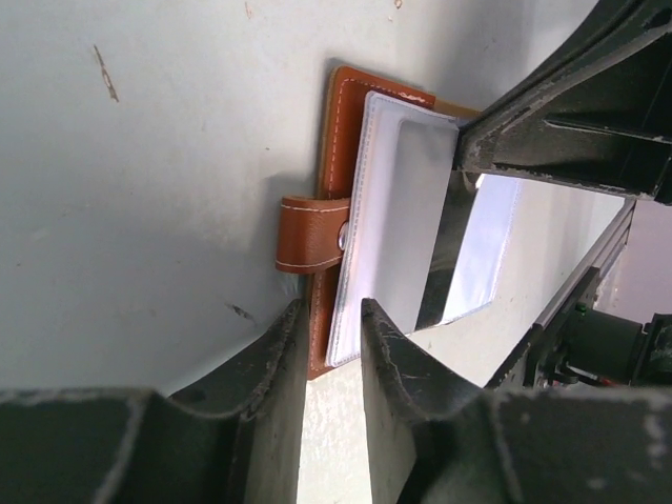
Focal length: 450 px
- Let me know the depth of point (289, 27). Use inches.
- Roughly 4.8 inches.
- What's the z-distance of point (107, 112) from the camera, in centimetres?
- Roughly 9.3 centimetres.
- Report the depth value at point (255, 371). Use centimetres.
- Roughly 8.5 centimetres.
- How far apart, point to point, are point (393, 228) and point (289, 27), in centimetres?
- Roughly 7.7 centimetres.
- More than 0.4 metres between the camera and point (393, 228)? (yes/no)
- No.
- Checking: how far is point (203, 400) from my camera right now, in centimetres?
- Roughly 7.0 centimetres.
